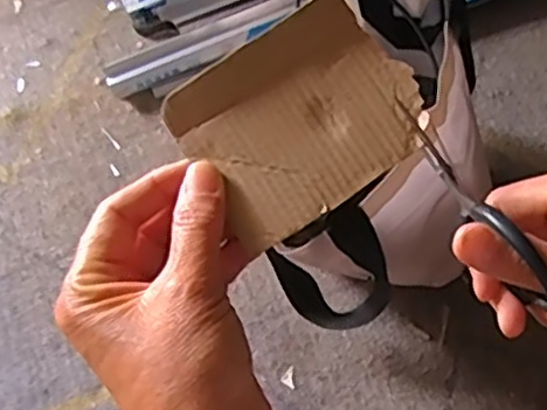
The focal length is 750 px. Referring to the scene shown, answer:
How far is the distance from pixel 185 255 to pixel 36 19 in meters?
0.969

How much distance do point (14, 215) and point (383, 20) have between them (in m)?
0.542

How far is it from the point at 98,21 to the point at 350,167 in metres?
0.912

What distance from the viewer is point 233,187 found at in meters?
0.336

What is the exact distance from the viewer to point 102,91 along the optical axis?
1090 mm

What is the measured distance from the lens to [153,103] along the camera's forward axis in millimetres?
1076

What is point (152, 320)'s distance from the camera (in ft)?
0.967

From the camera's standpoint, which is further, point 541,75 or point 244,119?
point 541,75

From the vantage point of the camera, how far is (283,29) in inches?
13.22

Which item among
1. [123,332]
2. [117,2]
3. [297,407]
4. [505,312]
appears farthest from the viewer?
[117,2]

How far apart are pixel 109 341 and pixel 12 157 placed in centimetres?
82.1

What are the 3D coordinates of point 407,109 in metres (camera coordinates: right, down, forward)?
(0.059, -0.042, 0.328)

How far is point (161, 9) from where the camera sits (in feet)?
3.706

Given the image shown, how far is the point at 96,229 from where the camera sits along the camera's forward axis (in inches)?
12.89

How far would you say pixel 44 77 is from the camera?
1.117 meters

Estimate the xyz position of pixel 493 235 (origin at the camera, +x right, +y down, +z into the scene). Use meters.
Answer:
(0.088, 0.012, 0.293)

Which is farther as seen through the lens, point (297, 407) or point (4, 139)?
point (4, 139)

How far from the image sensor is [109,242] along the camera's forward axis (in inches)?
12.84

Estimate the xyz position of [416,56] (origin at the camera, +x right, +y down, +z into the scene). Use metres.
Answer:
(0.162, -0.167, 0.838)

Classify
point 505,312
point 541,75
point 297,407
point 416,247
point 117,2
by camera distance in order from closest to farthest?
point 505,312, point 416,247, point 297,407, point 541,75, point 117,2

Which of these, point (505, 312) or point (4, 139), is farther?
point (4, 139)
